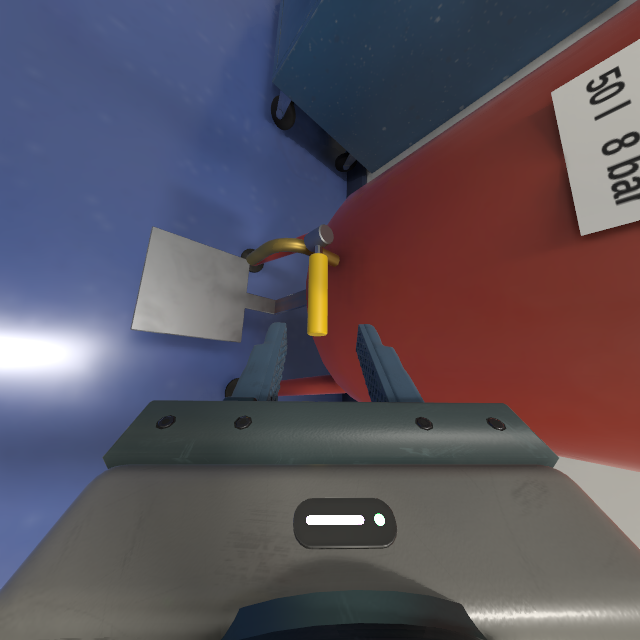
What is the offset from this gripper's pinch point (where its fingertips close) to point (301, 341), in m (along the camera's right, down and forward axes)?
(-0.061, 0.058, 0.623)

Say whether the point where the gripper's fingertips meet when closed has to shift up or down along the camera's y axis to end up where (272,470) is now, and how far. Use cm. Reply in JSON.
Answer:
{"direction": "down", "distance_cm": 2.3}

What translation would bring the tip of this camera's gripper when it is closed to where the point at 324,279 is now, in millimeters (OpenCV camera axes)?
(3, -48, 57)

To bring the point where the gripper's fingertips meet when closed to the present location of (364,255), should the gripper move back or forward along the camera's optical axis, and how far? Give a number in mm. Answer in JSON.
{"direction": "forward", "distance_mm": 88}

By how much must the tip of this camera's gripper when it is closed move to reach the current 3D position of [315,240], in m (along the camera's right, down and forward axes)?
(-0.006, -0.086, 0.066)

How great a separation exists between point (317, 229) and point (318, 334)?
9.7 cm

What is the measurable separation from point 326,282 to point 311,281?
1.4 centimetres

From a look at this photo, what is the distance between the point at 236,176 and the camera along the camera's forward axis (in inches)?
27.94

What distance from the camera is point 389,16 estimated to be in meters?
0.548

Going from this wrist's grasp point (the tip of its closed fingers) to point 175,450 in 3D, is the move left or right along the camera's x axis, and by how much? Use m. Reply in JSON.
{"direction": "left", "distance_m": 0.036}

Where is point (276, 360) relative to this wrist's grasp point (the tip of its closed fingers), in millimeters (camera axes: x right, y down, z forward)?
(-22, 9, -45)

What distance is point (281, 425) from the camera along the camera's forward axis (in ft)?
0.218

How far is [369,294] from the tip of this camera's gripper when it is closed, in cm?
10.1

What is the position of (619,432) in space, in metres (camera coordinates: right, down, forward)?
(0.195, 0.073, 0.159)

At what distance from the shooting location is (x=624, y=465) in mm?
191

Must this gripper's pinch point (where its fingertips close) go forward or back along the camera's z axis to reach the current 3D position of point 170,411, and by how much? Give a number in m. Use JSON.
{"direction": "back", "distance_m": 0.094}

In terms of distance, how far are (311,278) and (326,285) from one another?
0.015m

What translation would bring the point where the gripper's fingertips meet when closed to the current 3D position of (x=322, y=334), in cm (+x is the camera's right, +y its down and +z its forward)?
(0.1, 0.2, 5.0)

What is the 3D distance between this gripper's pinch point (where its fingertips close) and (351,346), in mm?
119

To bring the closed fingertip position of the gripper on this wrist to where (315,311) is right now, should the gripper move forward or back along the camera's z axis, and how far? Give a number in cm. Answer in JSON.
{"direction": "forward", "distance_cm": 4.7}
